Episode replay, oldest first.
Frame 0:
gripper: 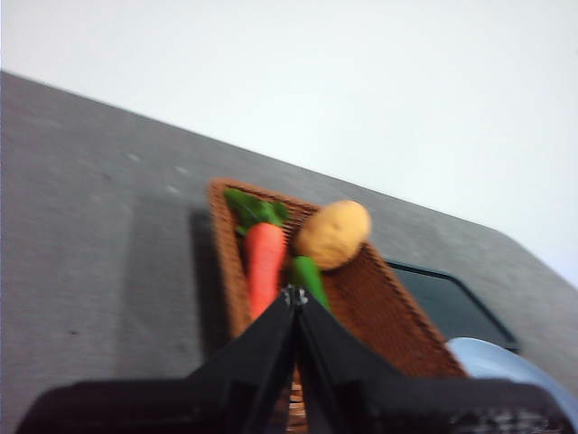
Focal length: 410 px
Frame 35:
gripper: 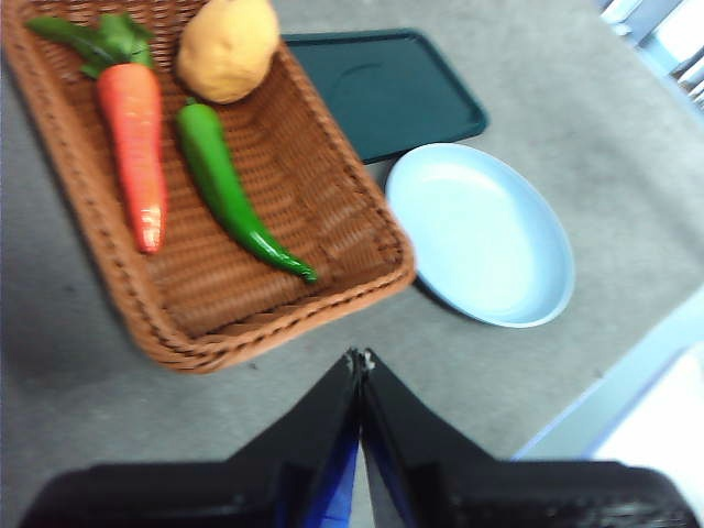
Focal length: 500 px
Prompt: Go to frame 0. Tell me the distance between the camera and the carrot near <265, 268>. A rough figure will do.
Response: 36 centimeters

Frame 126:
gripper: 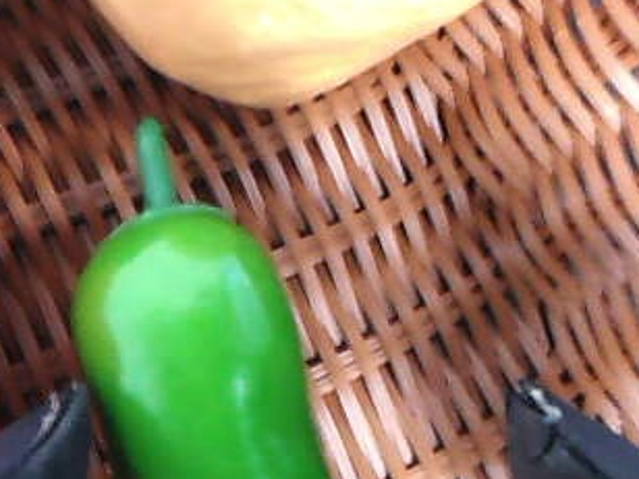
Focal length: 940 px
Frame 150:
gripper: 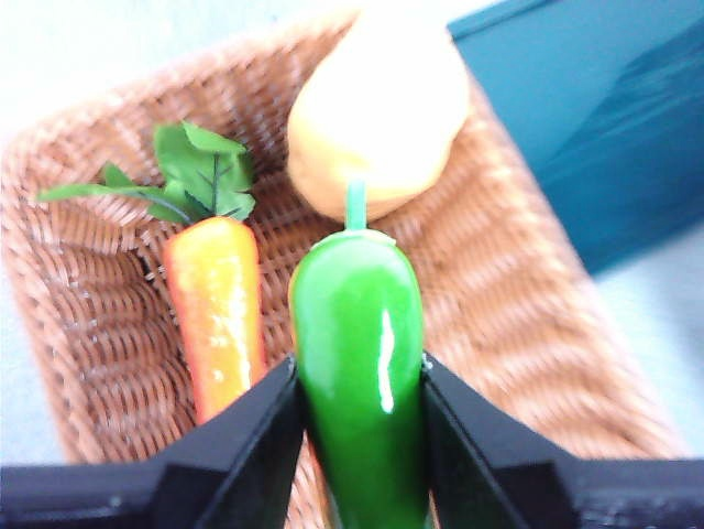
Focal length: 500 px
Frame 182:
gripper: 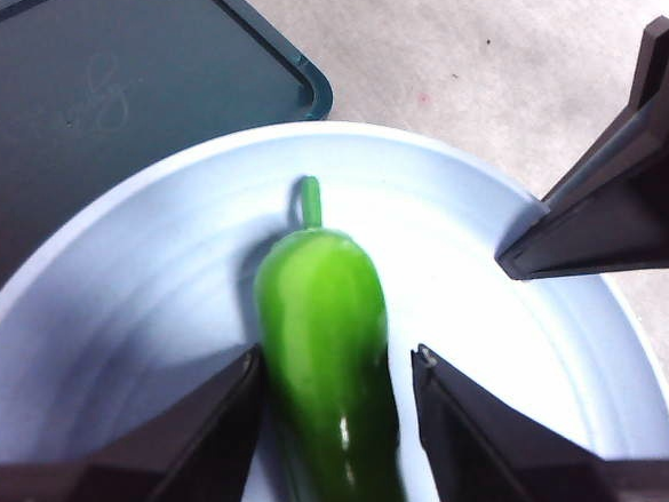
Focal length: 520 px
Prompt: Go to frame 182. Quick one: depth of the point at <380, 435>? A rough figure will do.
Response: 12 centimeters

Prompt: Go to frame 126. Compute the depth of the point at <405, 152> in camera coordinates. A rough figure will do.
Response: 17 centimeters

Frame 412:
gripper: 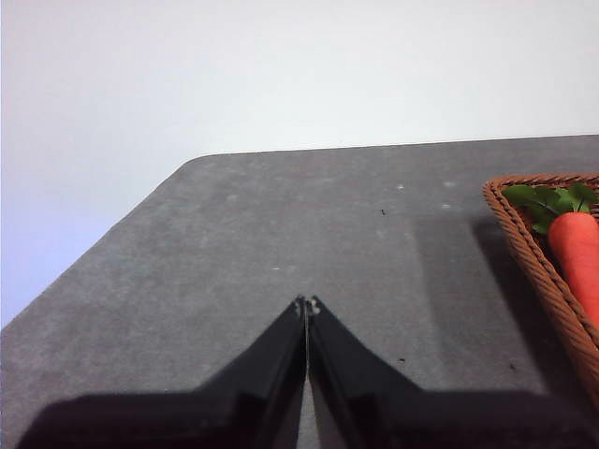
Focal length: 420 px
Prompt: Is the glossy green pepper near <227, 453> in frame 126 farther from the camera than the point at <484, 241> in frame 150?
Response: no

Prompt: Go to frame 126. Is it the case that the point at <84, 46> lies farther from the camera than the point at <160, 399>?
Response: yes

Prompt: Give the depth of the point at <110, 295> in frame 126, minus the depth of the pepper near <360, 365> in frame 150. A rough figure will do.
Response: 3 centimeters

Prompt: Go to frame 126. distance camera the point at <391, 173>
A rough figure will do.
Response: 17 centimeters

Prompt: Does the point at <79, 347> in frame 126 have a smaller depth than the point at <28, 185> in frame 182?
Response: yes

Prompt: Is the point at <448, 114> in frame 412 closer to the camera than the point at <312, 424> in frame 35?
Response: no

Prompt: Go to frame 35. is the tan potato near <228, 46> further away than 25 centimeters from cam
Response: yes

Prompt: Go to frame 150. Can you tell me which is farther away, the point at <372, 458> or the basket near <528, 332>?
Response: the basket near <528, 332>

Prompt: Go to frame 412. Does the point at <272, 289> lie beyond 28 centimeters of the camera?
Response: yes

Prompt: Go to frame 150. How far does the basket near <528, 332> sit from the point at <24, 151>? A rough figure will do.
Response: 23 centimeters

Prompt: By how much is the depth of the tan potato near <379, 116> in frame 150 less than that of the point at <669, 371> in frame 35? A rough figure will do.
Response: 32 centimeters

